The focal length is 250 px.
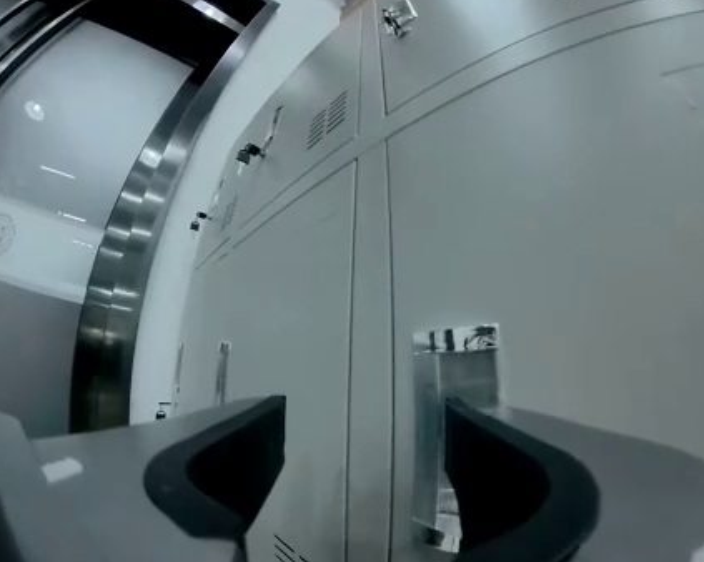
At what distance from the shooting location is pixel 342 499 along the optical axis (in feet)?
0.405

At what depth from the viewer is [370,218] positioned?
0.167 m

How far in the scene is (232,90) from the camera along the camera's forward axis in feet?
2.568

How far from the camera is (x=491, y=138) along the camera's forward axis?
11.4 centimetres

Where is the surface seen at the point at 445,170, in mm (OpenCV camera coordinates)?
(53, -64, 132)

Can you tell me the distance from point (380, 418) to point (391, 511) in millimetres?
51

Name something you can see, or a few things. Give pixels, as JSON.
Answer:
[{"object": "locker door", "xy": [634, 273]}]

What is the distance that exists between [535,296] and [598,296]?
0.080ft

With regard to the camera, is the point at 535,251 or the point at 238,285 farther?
the point at 238,285

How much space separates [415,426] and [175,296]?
655 millimetres

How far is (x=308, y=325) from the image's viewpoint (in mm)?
186

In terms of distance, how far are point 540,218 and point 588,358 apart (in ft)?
0.197

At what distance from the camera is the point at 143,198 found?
537 millimetres

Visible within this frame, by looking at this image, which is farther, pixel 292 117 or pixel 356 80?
pixel 292 117

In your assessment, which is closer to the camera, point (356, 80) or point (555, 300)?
point (555, 300)

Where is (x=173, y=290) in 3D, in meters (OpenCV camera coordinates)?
(-0.447, 0.024, 0.562)

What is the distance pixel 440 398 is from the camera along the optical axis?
0.104m

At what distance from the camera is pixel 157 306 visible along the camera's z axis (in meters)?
0.526
